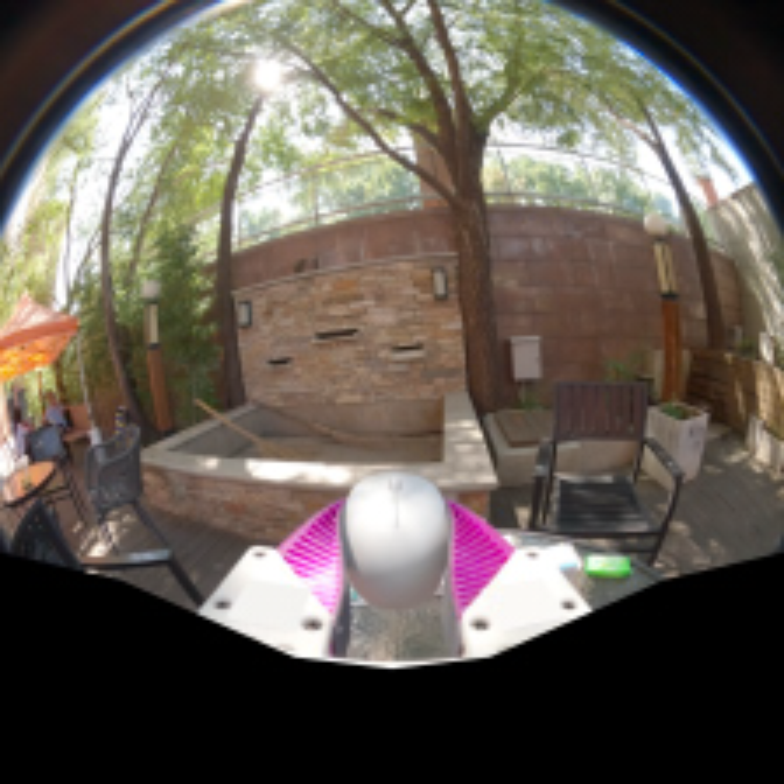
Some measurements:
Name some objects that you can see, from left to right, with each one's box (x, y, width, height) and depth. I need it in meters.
wooden lamp post: [140, 280, 35, 154], 2.457 m
wooden pole: [192, 399, 112, 59], 2.964 m
wall lamp: [430, 266, 18, 35], 2.816 m
gray utility box: [511, 336, 31, 46], 2.974 m
black metal armchair: [528, 382, 154, 182], 0.970 m
green plastic object: [584, 553, 46, 25], 0.354 m

